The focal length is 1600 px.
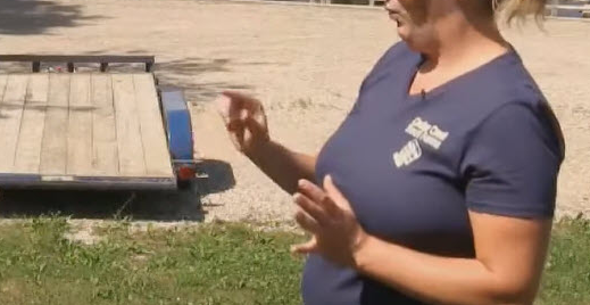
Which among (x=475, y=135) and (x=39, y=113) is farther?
(x=39, y=113)

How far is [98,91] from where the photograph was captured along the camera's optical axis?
44.8 feet

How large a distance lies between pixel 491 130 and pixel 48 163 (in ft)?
27.8

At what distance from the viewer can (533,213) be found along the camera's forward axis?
10.3ft

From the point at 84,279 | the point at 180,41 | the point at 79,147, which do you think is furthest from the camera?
the point at 180,41

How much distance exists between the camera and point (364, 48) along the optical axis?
20466mm

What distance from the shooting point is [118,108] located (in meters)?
13.1

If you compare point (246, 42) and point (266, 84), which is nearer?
point (266, 84)

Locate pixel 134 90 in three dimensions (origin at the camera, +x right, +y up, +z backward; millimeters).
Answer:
(-1383, 536, -13735)

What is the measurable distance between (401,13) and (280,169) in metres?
0.63

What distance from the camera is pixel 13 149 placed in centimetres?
1171

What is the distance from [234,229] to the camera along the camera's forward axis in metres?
11.0

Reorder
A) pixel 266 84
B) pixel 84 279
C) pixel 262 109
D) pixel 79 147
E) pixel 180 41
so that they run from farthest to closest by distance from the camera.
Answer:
pixel 180 41 → pixel 266 84 → pixel 79 147 → pixel 84 279 → pixel 262 109

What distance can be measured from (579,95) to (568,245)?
7135 millimetres

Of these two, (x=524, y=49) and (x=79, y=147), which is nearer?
(x=79, y=147)

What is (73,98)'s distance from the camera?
13.4m

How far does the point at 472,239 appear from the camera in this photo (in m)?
3.25

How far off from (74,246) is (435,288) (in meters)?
7.04

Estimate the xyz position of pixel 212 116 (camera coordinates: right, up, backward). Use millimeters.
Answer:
(-793, 343, -15267)

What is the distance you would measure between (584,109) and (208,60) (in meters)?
4.60

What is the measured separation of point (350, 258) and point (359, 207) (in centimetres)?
15

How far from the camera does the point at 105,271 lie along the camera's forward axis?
30.5ft

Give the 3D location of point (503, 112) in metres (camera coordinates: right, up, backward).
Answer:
(0.41, 0.08, -3.19)
